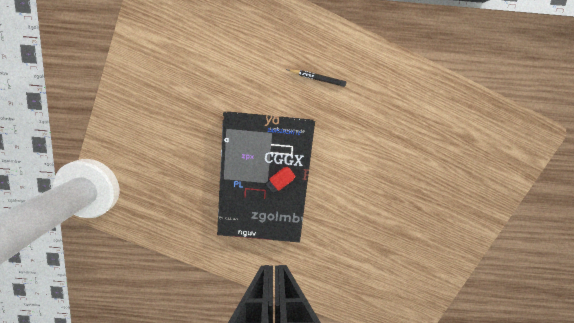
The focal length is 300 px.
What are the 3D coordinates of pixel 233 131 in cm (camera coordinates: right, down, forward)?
(-7.6, -4.2, 42.4)

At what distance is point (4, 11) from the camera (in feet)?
3.837

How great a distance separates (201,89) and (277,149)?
0.454ft

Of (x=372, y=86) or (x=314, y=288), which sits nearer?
(x=372, y=86)

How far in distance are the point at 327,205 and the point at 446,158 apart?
19.1 centimetres

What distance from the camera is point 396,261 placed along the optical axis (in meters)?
0.505

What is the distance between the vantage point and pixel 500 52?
0.433m

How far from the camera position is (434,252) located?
0.503 metres

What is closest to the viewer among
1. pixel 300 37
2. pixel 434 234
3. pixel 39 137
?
pixel 300 37

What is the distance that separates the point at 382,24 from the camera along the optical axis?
1.378 feet

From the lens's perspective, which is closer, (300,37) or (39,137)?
(300,37)

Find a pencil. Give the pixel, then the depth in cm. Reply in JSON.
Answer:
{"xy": [319, 77], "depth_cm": 42.4}

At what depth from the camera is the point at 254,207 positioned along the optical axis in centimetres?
45.2

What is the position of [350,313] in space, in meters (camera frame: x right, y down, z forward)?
(0.109, 0.264, 0.527)

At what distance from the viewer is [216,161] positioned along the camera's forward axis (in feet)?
1.498

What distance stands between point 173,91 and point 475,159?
0.457 m

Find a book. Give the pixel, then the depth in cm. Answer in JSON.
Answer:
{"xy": [254, 167], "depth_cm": 43.7}

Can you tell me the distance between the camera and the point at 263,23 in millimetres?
413

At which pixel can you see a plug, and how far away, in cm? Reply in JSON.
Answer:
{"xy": [280, 179], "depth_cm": 43.0}

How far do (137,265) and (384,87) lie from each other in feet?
1.583
